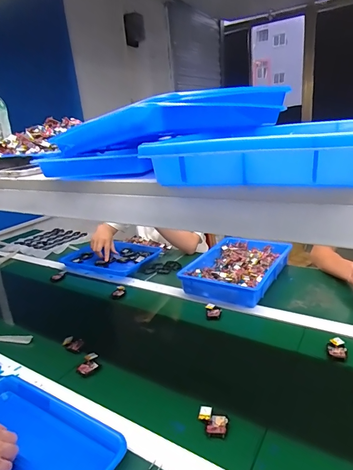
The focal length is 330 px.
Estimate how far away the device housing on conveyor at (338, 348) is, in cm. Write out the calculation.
Edge pixels: (337, 336), (336, 360)
Physical span: about 5.0 cm
Span in the image = sqrt((337 - 336)^2 + (360 - 336)^2) = 24 px
Depth = focal length * physical span / span in the image = 330 * 5.0 / 24 = 68.8 cm
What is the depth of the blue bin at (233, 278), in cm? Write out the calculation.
Edge pixels: (177, 277), (291, 244)
Physical span: about 38.2 cm
Span in the image = sqrt((291 - 177)^2 + (277 - 244)^2) = 119 px
Depth = focal length * physical span / span in the image = 330 * 38.2 / 119 = 105.9 cm
